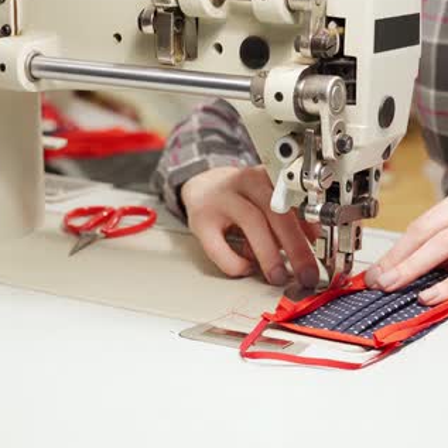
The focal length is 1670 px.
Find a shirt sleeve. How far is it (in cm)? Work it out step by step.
Position in the image: (202, 150)
Edges: (157, 192), (239, 115)
Size in pixels = √((239 - 157)² + (192 - 115)²) = 112 px
Actual size ≈ 8.6 cm
Depth = focal length · actual size / size in pixels = 1670 · 8.6 / 112 = 128.2 cm
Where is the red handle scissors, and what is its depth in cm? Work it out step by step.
Position in the image: (105, 224)
Edges: (65, 229), (156, 215)
Size in pixels = √((156 - 65)² + (229 - 215)²) = 92 px
Actual size ≈ 6.7 cm
Depth = focal length · actual size / size in pixels = 1670 · 6.7 / 92 = 121.6 cm
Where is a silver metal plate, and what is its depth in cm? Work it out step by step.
Position in the image: (238, 338)
Edges: (183, 331), (304, 348)
Size in pixels = √((304 - 183)² + (348 - 331)²) = 122 px
Actual size ≈ 7.4 cm
Depth = focal length · actual size / size in pixels = 1670 · 7.4 / 122 = 101.3 cm
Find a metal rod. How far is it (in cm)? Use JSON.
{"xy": [99, 74], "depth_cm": 107.0}
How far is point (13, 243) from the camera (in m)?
1.19
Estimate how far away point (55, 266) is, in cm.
113.9
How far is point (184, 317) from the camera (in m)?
1.05
